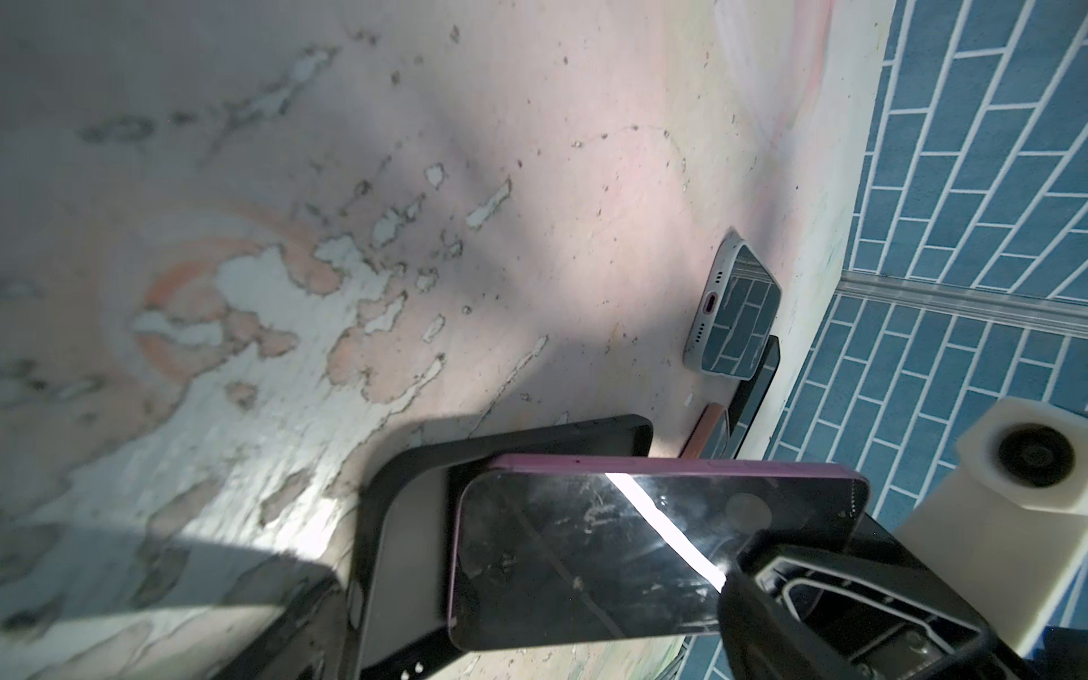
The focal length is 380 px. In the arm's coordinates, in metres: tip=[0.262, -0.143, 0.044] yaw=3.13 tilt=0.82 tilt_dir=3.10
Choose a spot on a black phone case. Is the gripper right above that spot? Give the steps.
Black phone case: at (406, 518)
Going straight down, the gripper lands at: (445, 518)
Gap right in the picture ≈ -0.010 m
Gap up in the picture ≈ 0.006 m
Picture right, in the arm's axes = (cos(yaw), sin(yaw)) = (cos(3.13), sin(3.13)) = (-1.000, 0.012)
Picture up, in the arm's axes = (-sin(yaw), cos(yaw)) = (-0.012, -1.000)
Move = gap right * picture right + gap up * picture up = -0.010 * (-1.000, 0.012) + 0.006 * (-0.012, -1.000) = (0.010, -0.006) m
Target = tip + move = (0.262, -0.143) + (0.010, -0.006) = (0.272, -0.149) m
Length of the move = sqrt(0.010^2 + (-0.006)^2) = 0.012 m
Lined up (within 0.02 m)? 0.012 < 0.02, so yes
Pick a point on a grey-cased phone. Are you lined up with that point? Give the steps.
Grey-cased phone: at (735, 311)
Going straight down, the gripper lands at: (445, 518)
Gap right in the picture ≈ 0.211 m
Gap up in the picture ≈ 0.007 m
Picture right, in the arm's axes = (cos(yaw), sin(yaw)) = (cos(3.13), sin(3.13)) = (-1.000, 0.012)
Picture up, in the arm's axes = (-sin(yaw), cos(yaw)) = (-0.012, -1.000)
Move = gap right * picture right + gap up * picture up = 0.211 * (-1.000, 0.012) + 0.007 * (-0.012, -1.000) = (-0.211, -0.004) m
Target = tip + move = (0.262, -0.143) + (-0.211, -0.004) = (0.051, -0.147) m
Length of the move = sqrt((-0.211)^2 + (-0.004)^2) = 0.211 m
Lined up (within 0.02 m)? 0.211 >= 0.02, so no
